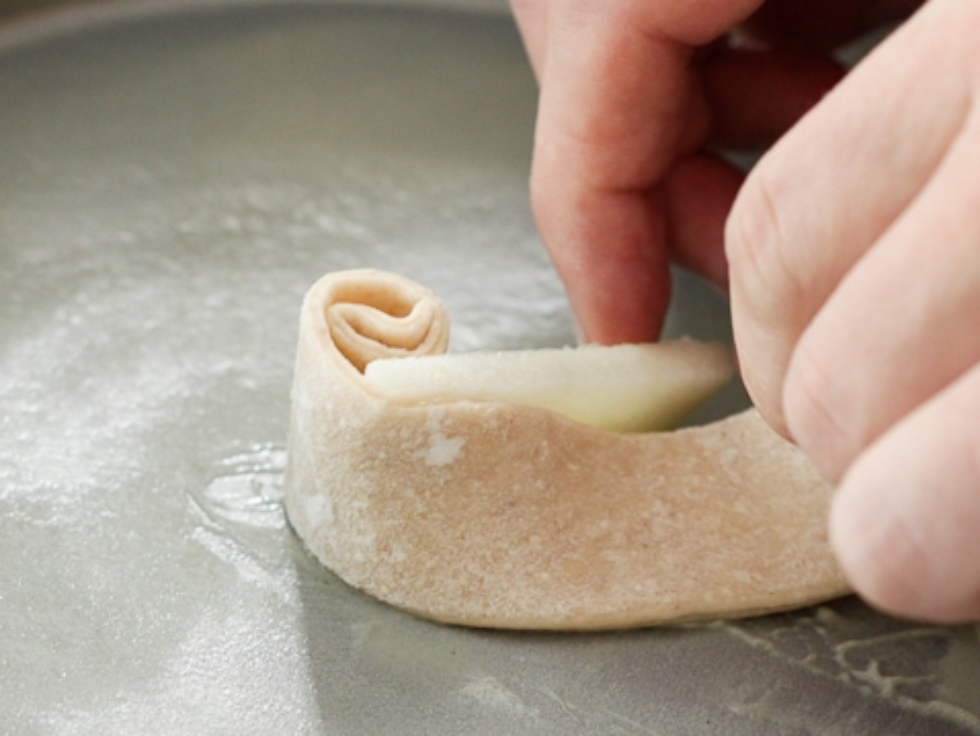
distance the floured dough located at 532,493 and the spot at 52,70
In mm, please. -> 161mm
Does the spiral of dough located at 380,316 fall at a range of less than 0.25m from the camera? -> No
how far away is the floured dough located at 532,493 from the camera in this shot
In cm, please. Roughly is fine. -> 33cm
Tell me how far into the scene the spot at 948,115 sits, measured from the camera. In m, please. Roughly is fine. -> 0.27m
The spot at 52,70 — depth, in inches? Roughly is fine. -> 17in
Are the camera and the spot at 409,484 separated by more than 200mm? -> Yes
